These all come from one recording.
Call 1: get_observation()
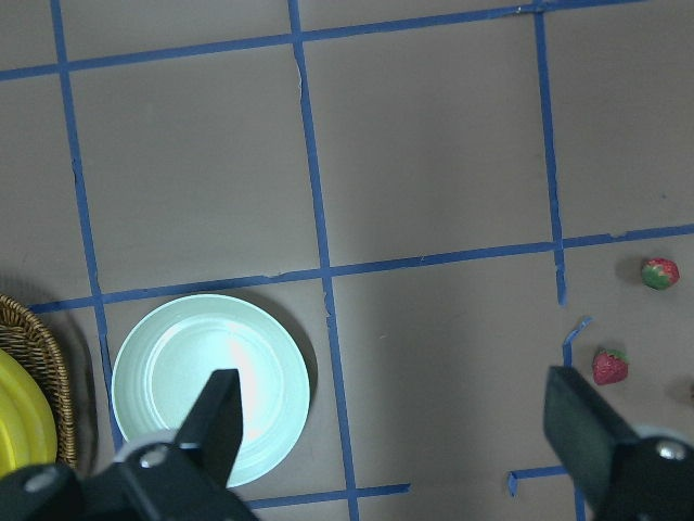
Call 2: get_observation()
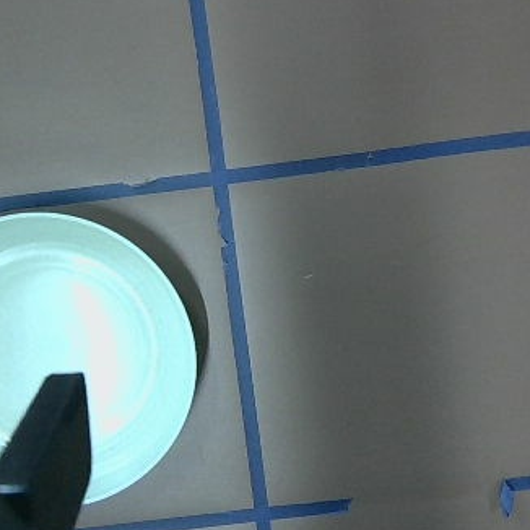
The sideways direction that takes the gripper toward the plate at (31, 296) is left.
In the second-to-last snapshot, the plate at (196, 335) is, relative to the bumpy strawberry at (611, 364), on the left.
